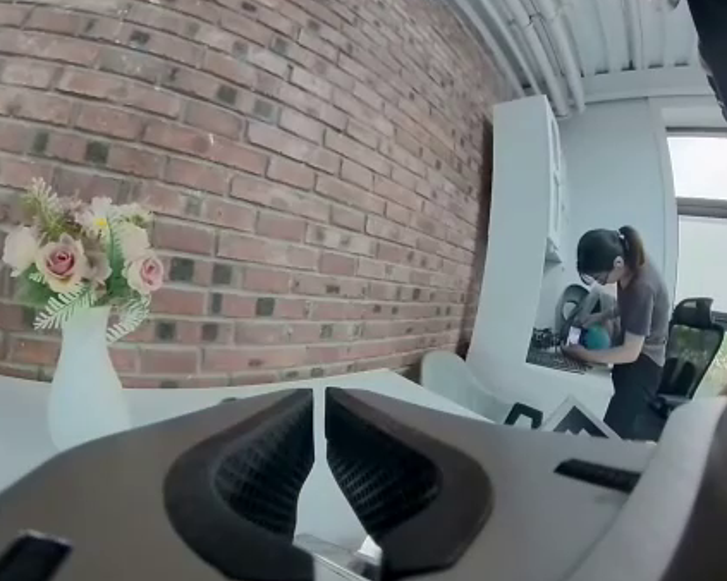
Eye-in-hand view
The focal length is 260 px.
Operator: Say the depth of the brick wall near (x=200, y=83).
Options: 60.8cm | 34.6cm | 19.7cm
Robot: 34.6cm
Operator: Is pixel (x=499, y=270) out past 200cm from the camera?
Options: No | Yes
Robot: No
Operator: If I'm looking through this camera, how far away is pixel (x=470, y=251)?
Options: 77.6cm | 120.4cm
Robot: 120.4cm
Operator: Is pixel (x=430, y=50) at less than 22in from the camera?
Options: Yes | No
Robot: No
